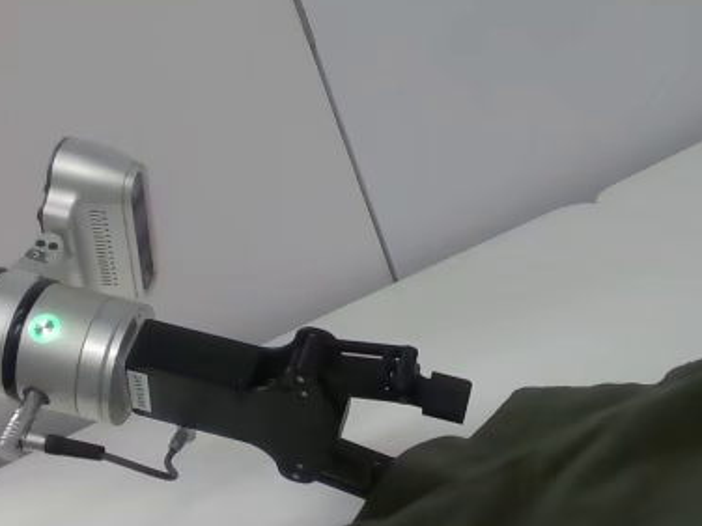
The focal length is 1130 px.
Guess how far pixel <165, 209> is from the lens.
0.825 m

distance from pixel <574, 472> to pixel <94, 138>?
0.443 m

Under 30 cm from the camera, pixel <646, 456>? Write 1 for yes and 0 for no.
0

